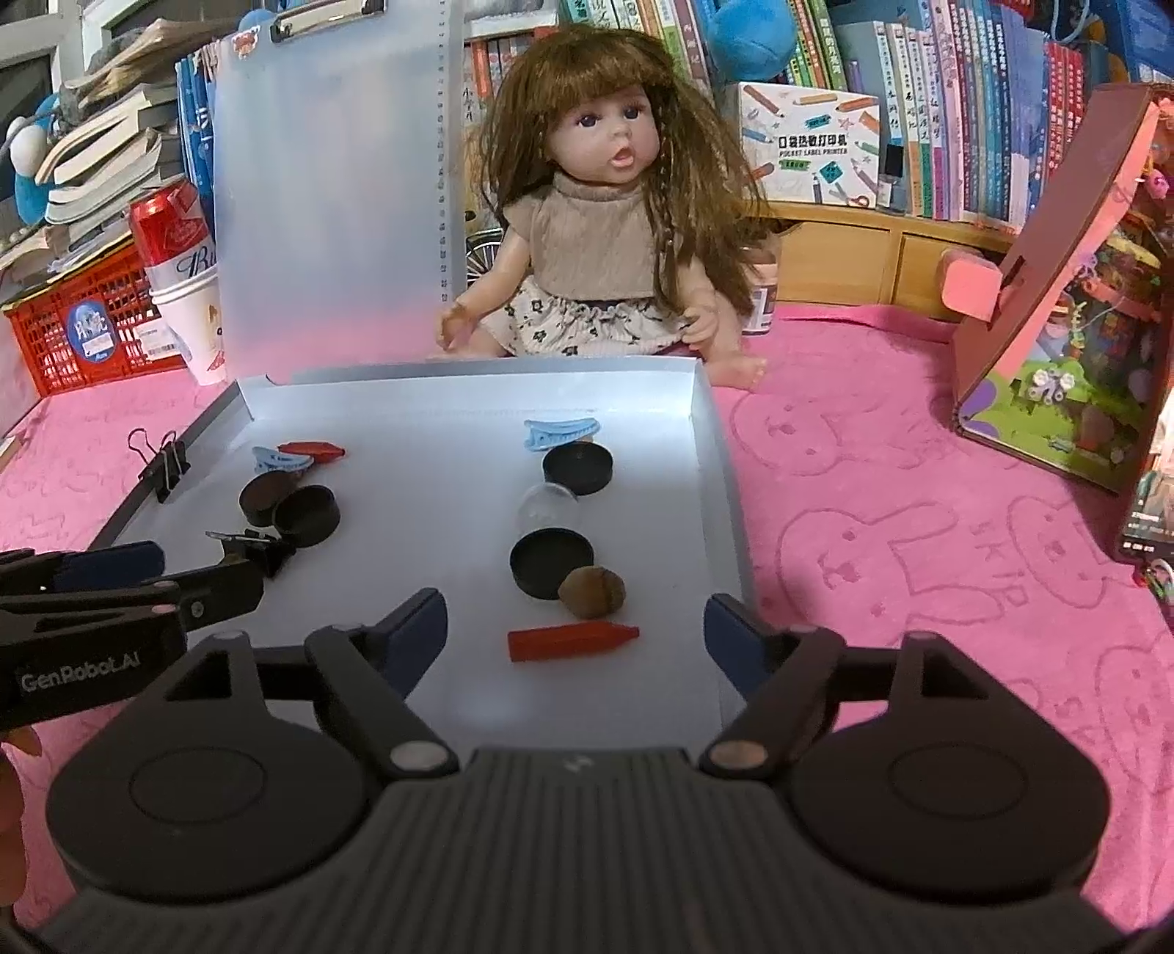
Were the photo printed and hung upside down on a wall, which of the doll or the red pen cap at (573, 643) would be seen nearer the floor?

The doll.

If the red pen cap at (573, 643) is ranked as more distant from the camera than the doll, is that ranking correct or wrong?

Wrong.

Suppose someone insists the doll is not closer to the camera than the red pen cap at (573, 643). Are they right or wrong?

Right.

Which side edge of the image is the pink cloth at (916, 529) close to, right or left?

Right.

